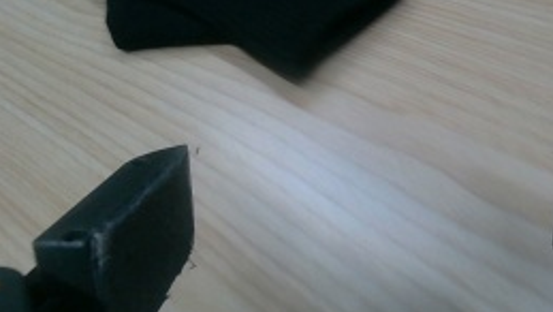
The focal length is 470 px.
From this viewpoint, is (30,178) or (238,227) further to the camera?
(30,178)

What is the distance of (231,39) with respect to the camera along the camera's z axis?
195mm

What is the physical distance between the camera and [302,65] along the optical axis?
7.02 inches

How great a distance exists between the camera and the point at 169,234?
0.086 meters

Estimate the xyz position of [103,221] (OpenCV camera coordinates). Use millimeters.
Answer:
(-24, 9, 69)

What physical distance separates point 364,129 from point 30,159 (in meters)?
0.124

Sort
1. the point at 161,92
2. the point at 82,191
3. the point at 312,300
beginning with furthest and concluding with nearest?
1. the point at 161,92
2. the point at 82,191
3. the point at 312,300

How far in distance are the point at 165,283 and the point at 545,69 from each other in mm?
152

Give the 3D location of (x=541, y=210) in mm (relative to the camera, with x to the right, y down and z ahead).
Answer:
(80, 17, 132)

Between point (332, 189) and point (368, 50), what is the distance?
0.066 m

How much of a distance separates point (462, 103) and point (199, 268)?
0.345ft

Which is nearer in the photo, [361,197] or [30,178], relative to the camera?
[361,197]

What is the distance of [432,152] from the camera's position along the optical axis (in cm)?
15.1

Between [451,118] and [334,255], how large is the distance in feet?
0.213

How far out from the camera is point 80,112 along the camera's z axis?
19.3cm

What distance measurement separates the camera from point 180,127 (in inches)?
7.02

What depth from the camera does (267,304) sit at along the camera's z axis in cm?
13.3

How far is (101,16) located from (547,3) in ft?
0.659

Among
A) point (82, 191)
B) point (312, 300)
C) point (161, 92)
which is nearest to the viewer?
point (312, 300)

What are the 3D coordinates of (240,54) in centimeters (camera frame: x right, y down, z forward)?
(-1.5, -4.2, 19.6)

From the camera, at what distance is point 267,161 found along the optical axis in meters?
0.162

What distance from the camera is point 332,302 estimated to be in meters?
0.129

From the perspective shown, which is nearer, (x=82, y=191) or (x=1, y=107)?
(x=82, y=191)
